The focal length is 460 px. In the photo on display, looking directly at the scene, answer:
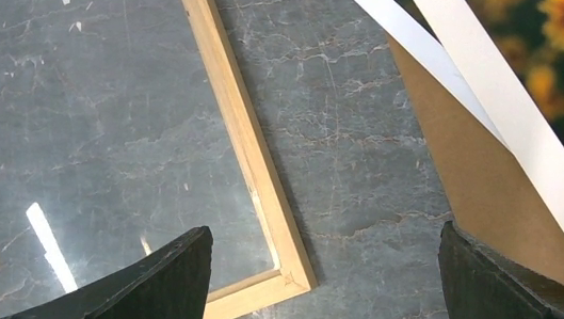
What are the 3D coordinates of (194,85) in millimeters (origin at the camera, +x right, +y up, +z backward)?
(-60, 51, -333)

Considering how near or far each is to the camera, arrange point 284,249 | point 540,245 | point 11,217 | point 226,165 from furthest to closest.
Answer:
point 11,217 → point 226,165 → point 284,249 → point 540,245

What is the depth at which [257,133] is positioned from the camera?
1.005 ft

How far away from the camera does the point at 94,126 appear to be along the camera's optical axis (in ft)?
1.185

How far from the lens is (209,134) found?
325 millimetres

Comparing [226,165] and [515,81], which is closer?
[515,81]

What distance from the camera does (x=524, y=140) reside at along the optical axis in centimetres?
24.8

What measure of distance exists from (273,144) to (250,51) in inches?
2.61

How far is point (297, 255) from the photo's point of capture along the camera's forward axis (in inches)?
10.94

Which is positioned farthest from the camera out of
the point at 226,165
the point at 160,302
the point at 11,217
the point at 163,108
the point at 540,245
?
the point at 11,217

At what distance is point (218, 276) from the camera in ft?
1.021

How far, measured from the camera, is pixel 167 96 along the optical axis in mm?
341

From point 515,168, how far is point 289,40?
0.164 m

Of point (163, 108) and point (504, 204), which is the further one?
point (163, 108)

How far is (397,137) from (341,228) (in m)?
0.066

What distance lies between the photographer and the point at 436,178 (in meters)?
0.267

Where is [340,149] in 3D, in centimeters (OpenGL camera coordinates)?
(3.8, 0.6, -29.0)

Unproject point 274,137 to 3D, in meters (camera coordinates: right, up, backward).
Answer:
(-0.004, 0.014, -0.307)

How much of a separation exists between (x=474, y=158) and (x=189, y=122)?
19.2 centimetres

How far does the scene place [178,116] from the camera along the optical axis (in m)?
0.336

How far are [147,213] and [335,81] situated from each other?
6.36 inches

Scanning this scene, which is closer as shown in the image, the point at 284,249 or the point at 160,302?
the point at 160,302

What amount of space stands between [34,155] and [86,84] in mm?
71
